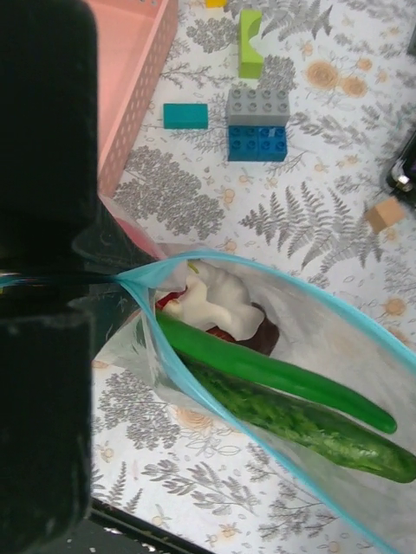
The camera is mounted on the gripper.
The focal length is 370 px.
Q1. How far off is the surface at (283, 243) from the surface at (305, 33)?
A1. 11.2 inches

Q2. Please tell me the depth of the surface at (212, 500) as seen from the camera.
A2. 13.0 inches

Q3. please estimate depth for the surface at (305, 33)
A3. 18.6 inches

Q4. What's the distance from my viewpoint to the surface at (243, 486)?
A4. 13.2 inches

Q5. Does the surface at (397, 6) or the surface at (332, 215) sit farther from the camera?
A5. the surface at (397, 6)

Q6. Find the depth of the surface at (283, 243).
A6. 15.7 inches

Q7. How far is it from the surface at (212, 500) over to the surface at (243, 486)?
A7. 1.2 inches

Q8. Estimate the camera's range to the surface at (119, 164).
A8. 15.0 inches

